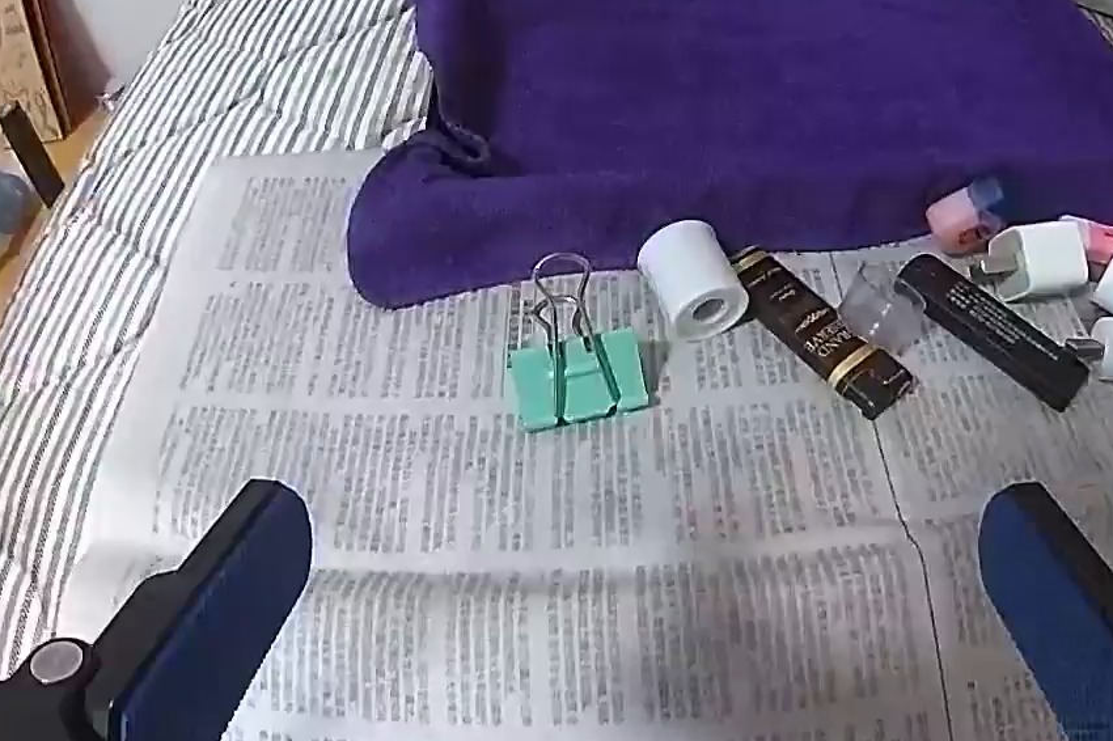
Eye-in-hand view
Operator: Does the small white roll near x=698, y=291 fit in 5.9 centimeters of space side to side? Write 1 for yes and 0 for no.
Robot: 1
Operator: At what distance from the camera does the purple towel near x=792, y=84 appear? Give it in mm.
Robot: ~371 millimeters
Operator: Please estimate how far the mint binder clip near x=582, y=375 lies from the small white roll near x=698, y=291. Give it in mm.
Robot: ~47 millimeters
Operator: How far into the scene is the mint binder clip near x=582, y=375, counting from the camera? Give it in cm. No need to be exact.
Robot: ~25 centimeters
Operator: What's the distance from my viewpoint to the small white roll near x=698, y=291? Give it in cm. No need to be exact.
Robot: ~26 centimeters
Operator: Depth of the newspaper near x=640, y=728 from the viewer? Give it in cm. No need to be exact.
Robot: ~18 centimeters
